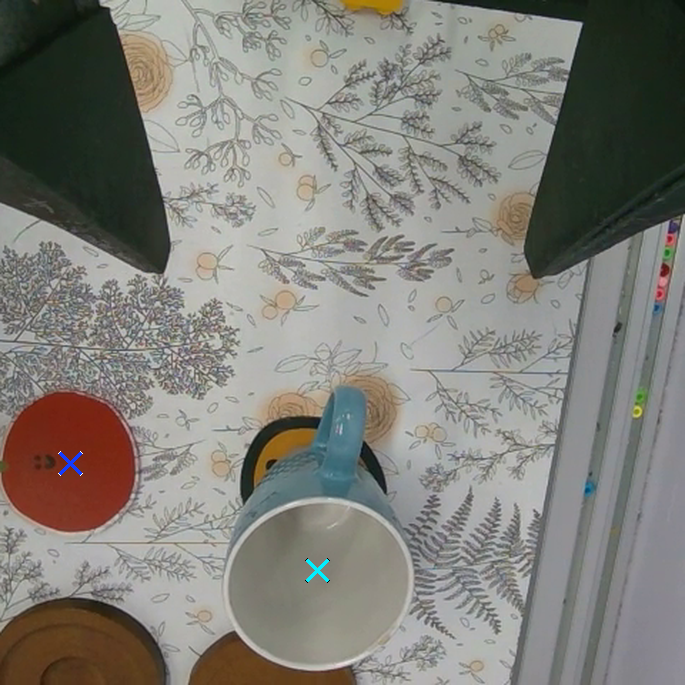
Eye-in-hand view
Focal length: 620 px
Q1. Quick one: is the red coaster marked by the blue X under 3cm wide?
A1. no

